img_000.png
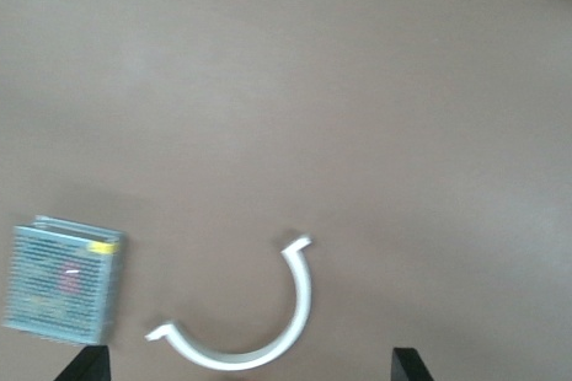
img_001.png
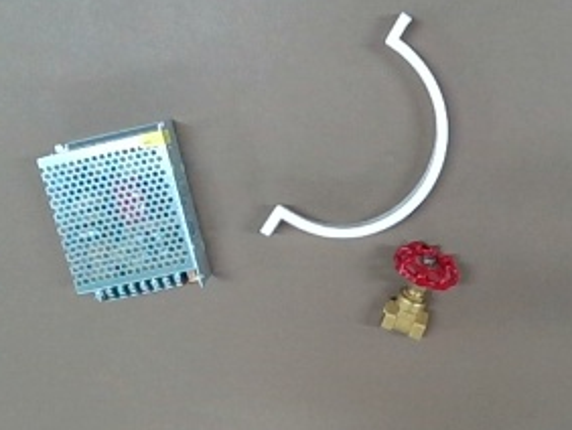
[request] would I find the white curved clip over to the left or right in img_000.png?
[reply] Left
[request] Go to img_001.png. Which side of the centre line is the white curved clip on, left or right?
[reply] Right
